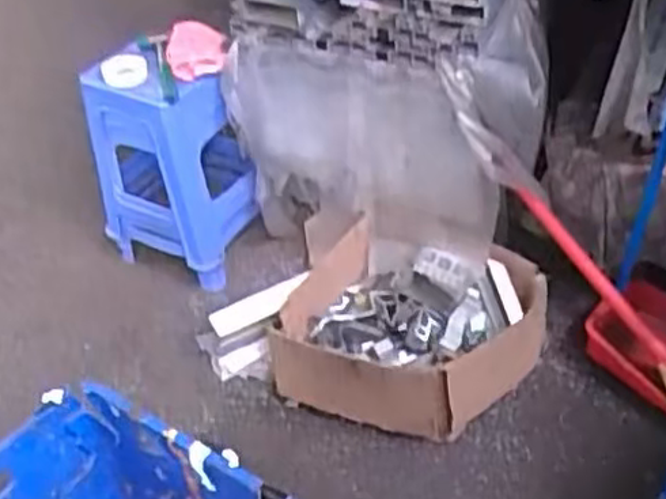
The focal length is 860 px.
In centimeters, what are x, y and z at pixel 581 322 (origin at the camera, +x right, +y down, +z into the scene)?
(61.0, 18.0, 206.4)

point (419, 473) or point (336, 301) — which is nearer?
point (419, 473)

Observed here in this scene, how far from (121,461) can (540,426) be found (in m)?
0.930

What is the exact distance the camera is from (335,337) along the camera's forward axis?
2005 millimetres

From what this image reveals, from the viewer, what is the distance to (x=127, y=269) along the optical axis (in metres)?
2.463

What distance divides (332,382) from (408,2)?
0.825m

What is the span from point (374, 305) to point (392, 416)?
29.9 cm

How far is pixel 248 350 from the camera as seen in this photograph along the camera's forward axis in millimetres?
2051

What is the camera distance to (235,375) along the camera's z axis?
207.1 cm

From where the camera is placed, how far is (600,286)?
6.353 ft

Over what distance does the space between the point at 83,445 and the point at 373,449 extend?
64.5 cm

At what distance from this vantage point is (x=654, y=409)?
1841 millimetres

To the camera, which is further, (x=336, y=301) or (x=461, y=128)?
(x=336, y=301)

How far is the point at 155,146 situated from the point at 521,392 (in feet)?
3.494

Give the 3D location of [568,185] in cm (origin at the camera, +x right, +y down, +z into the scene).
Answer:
(55.6, -15.0, 200.6)

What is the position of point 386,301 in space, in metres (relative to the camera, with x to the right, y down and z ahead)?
(0.131, 0.125, 2.062)

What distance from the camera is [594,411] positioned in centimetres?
194.0

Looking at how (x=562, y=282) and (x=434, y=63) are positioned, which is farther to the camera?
(x=562, y=282)

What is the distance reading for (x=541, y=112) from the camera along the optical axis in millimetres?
2019

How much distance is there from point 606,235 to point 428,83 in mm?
532

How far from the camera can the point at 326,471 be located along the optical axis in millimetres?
1890
